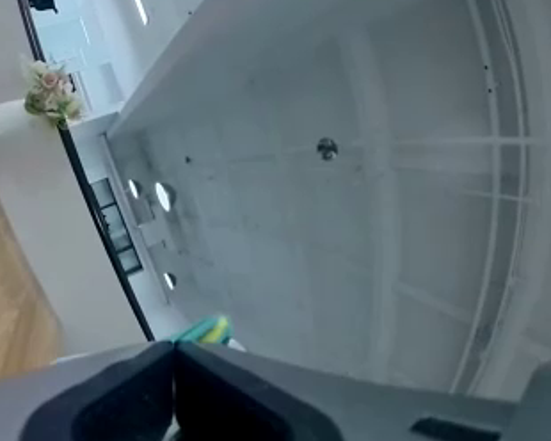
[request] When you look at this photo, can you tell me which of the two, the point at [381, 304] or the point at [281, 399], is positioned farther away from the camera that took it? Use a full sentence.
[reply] When the point at [381, 304] and the point at [281, 399] are compared by camera distance, the farther is the point at [381, 304].
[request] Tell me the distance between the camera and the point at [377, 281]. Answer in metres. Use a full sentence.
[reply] The point at [377, 281] is at a depth of 3.4 m.
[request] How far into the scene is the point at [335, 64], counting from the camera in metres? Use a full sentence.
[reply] In this image, the depth of the point at [335, 64] is roughly 2.7 m.
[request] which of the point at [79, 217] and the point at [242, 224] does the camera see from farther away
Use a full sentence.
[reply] Of the pair the point at [79, 217] and the point at [242, 224], the one farther out is the point at [242, 224].
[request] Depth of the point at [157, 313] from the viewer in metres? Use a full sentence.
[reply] In this image, the depth of the point at [157, 313] is roughly 6.7 m.
